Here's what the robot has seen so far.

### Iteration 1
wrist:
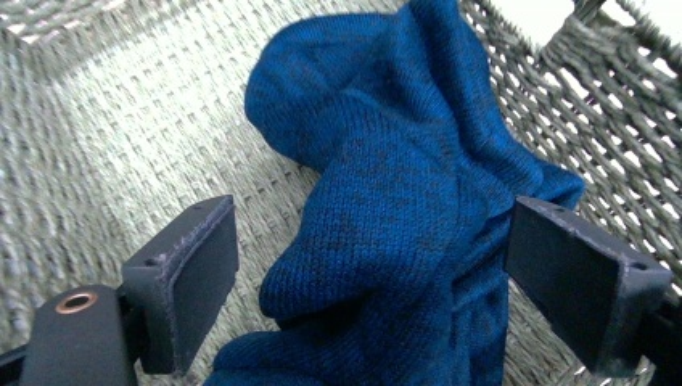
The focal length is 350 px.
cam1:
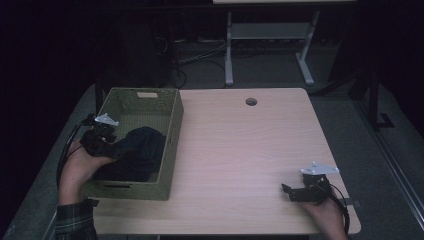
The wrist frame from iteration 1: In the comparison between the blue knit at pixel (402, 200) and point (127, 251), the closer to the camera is the blue knit at pixel (402, 200).

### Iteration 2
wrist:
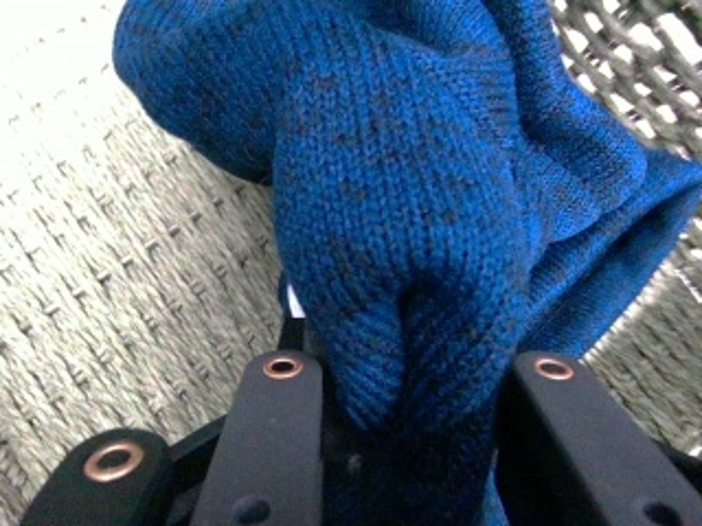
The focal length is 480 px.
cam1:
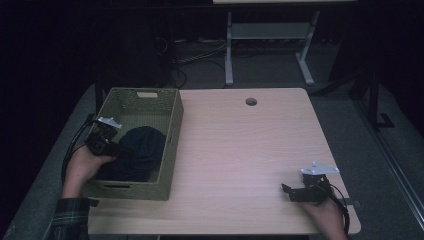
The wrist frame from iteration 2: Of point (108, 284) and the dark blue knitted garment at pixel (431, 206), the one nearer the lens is the dark blue knitted garment at pixel (431, 206).
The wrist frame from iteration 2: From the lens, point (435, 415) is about 7.4cm away.

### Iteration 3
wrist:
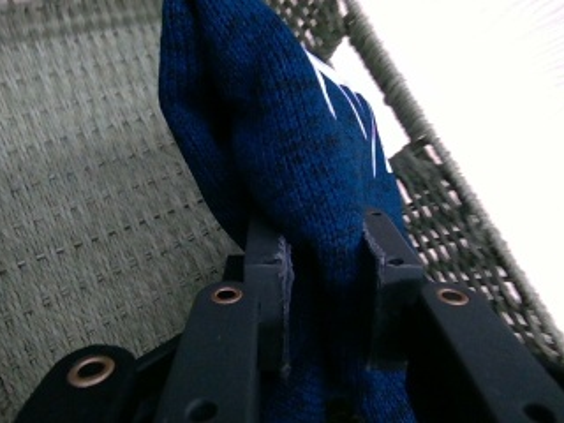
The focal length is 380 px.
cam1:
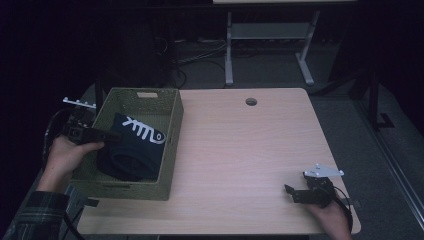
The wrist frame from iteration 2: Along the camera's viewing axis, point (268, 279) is 18.6cm out.
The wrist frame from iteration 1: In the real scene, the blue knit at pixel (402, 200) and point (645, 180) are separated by 13.8cm, point to point.
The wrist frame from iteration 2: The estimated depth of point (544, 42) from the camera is 9.4cm.
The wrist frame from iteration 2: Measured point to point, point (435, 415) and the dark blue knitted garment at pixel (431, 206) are 3.2cm apart.
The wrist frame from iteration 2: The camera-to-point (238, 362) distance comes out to 17.9cm.
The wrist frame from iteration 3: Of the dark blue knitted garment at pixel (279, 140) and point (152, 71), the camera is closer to the dark blue knitted garment at pixel (279, 140).
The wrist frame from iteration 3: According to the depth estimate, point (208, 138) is 10.0cm from the camera.
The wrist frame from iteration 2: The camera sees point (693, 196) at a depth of 12.9cm.
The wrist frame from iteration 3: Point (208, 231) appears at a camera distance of 27.0cm.
